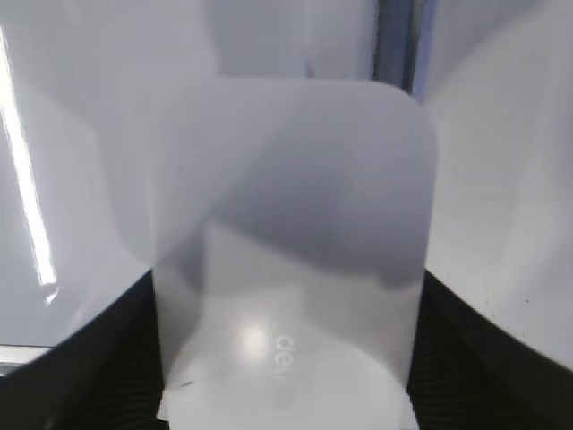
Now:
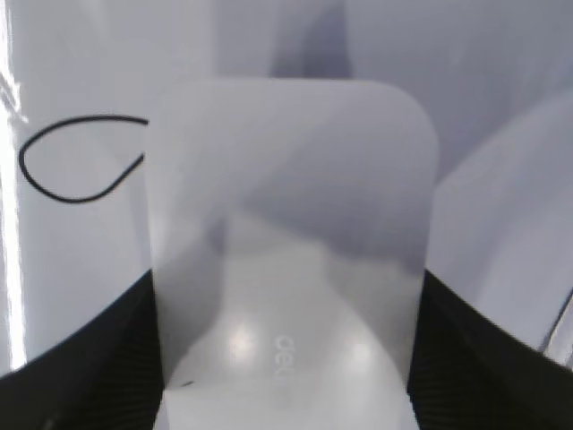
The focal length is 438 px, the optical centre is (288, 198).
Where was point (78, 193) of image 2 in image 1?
out of view
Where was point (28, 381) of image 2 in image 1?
on the gripper
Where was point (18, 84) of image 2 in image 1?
out of view
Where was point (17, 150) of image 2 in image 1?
out of view
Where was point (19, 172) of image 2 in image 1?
out of view
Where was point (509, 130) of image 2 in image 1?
out of view
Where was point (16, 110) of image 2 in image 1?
out of view
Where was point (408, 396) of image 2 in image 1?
on the gripper
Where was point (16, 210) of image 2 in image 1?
out of view
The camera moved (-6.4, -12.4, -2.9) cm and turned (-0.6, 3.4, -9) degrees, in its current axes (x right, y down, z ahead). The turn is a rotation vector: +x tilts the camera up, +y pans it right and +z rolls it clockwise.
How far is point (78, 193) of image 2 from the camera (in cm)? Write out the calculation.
In image 1: out of view, so can't triangulate
Depth ~ 15.3 cm
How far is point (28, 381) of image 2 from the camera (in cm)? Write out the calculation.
In image 1: it moves with the camera, so can't triangulate
Depth ~ 6.8 cm
